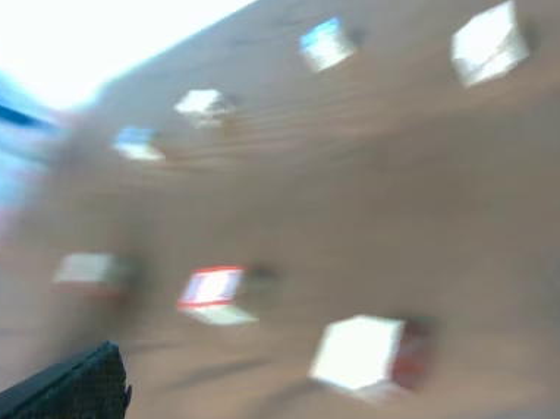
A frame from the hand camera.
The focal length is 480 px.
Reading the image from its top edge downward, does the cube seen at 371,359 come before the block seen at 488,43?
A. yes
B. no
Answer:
B
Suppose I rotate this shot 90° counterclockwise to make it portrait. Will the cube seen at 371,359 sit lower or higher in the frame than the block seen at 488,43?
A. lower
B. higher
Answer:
A
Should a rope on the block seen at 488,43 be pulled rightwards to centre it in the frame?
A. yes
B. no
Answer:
B
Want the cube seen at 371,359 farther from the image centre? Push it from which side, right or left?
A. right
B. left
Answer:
B
